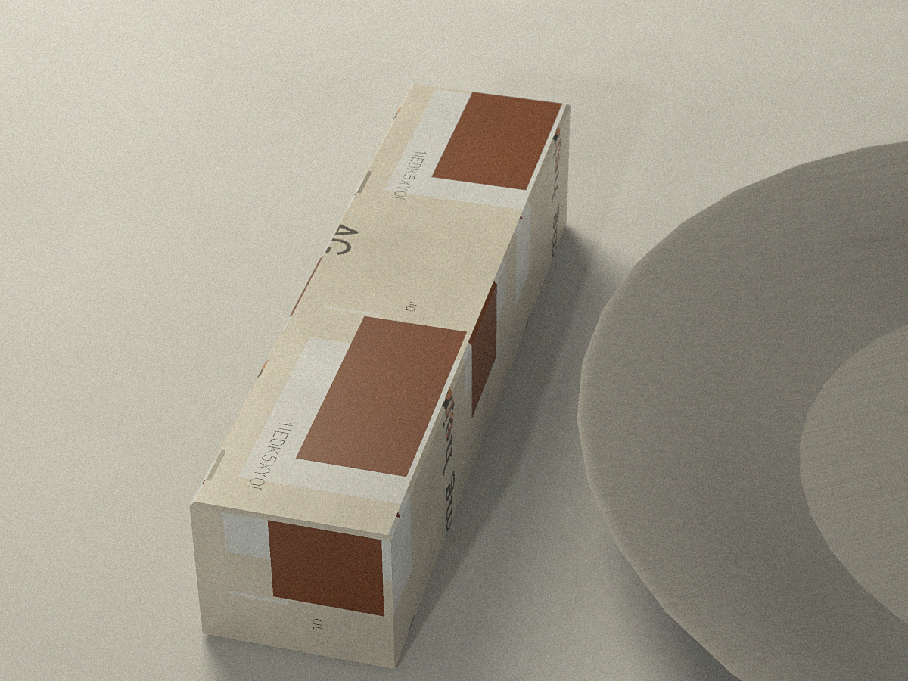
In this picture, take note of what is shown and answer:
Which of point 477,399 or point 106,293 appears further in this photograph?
point 106,293

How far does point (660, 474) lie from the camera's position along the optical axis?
1.581 feet

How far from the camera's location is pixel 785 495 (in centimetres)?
49.1

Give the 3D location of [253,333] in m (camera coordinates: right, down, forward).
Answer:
(-0.049, -0.002, 0.548)

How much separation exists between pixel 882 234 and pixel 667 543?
0.135 metres

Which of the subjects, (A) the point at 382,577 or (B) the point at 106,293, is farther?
(B) the point at 106,293

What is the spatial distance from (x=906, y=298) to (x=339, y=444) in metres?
0.166

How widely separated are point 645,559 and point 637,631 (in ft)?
0.068

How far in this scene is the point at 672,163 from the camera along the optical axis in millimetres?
608

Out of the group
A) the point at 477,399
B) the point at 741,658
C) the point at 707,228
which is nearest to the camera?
the point at 741,658

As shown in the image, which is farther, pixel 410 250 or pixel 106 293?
pixel 106 293

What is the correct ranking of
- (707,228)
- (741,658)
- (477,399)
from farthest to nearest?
1. (707,228)
2. (477,399)
3. (741,658)

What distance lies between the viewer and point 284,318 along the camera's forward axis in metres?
0.553

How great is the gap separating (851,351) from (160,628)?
0.180 m

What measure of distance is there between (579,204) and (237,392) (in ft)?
0.380

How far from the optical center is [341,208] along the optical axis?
59.2 centimetres

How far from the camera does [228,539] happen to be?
44.6cm

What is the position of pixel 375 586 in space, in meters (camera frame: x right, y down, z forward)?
(-0.016, 0.049, 0.444)

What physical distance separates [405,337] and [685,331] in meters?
0.075

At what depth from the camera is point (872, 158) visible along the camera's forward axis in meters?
0.573

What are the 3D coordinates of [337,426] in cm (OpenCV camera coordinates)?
(-2.4, 1.8, 46.2)

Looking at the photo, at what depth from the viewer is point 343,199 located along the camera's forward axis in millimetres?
595

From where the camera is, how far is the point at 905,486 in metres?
0.496
